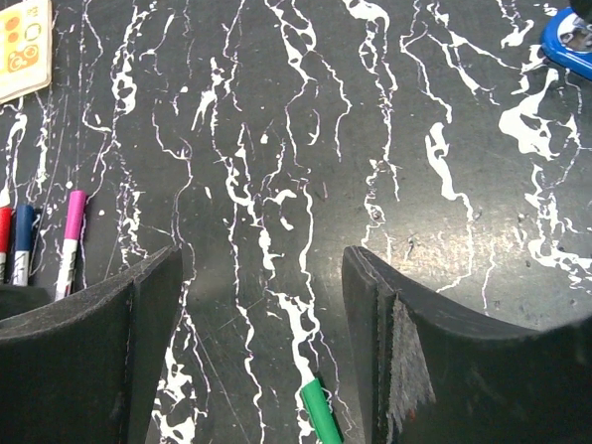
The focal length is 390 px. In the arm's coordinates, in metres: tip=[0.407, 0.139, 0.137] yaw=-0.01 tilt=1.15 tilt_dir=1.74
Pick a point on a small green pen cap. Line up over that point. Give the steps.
Small green pen cap: at (316, 404)
Where the gripper would land: (331, 274)
Error right in the picture ~ -0.009 m
Error up in the picture ~ -0.079 m
Picture right, in the arm's axes = (cos(yaw), sin(yaw)) = (cos(-0.01), sin(-0.01)) = (1.000, -0.010)
Picture up, in the arm's axes = (-sin(yaw), cos(yaw)) = (0.010, 1.000)
Move = error right * picture right + error up * picture up = -0.009 * (1.000, -0.010) + (-0.079) * (0.010, 1.000) = (-0.010, -0.079) m
Target = tip + move = (0.407, 0.139) + (-0.010, -0.079) = (0.397, 0.060) m
Distance to move = sqrt((-0.010)**2 + (-0.079)**2) = 0.080 m
Lined up already (within 0.02 m)? 0.080 >= 0.02, so no
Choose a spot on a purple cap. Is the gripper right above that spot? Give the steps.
Purple cap: at (77, 196)
Where the gripper would land: (331, 274)
Error right in the picture ~ -0.216 m
Error up in the picture ~ 0.070 m
Picture right, in the arm's axes = (cos(yaw), sin(yaw)) = (cos(-0.01), sin(-0.01)) = (1.000, -0.010)
Picture up, in the arm's axes = (-sin(yaw), cos(yaw)) = (0.010, 1.000)
Move = error right * picture right + error up * picture up = -0.216 * (1.000, -0.010) + 0.070 * (0.010, 1.000) = (-0.215, 0.072) m
Target = tip + move = (0.407, 0.139) + (-0.215, 0.072) = (0.192, 0.211) m
Distance to move = sqrt((-0.215)**2 + 0.072**2) = 0.227 m
Lined up (within 0.02 m)? 0.227 >= 0.02, so no
